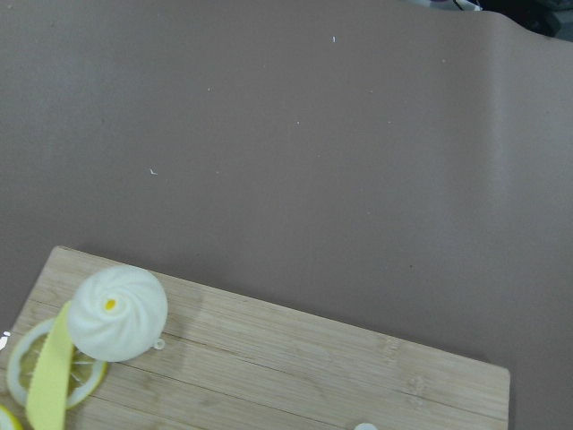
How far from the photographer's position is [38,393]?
9.85 inches

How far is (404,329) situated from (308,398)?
0.291 feet

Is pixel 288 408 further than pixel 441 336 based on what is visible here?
No

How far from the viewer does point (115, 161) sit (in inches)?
13.56

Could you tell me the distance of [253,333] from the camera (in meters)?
0.285

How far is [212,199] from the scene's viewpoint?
1.107 feet

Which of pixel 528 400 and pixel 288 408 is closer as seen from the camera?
pixel 288 408

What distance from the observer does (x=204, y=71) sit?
0.387m

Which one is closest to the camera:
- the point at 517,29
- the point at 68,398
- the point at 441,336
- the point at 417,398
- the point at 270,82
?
the point at 68,398

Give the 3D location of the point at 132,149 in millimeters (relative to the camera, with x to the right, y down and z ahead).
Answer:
(-129, -57, 350)

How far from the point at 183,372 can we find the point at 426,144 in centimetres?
27.3

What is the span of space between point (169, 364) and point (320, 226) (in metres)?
0.151

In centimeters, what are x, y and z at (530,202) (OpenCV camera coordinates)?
(20.9, -1.3, 35.7)

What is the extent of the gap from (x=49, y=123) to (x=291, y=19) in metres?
0.247

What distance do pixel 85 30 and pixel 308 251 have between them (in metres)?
0.301

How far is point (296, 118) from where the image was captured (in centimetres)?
37.3

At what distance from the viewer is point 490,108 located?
39.2cm

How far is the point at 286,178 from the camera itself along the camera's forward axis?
1.146 ft

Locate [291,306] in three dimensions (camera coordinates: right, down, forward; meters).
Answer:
(0.003, 0.066, 0.308)

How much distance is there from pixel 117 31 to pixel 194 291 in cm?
27.1

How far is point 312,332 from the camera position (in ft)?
0.946

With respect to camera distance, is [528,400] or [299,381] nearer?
[299,381]

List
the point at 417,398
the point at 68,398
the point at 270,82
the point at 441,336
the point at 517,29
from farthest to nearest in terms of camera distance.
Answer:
the point at 517,29
the point at 270,82
the point at 441,336
the point at 417,398
the point at 68,398
